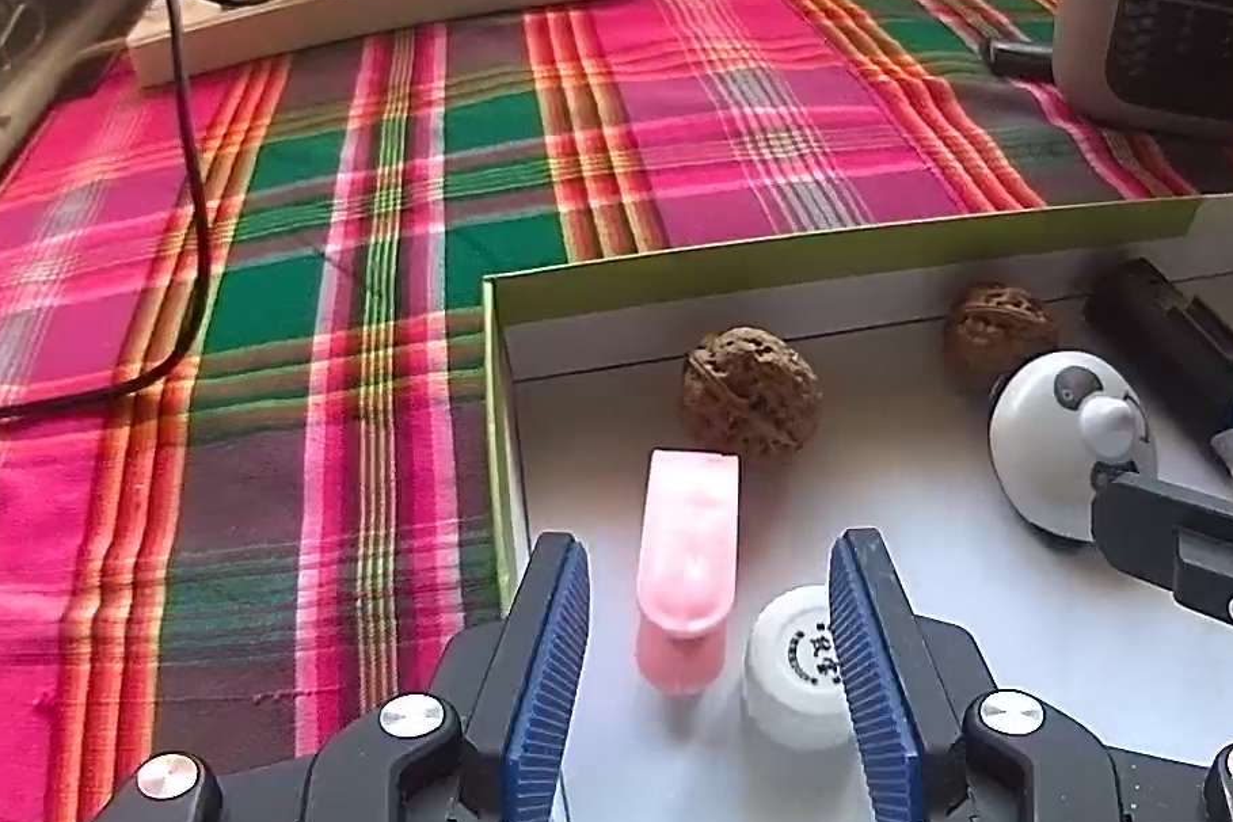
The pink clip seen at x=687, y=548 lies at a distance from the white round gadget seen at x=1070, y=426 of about 9.0cm.
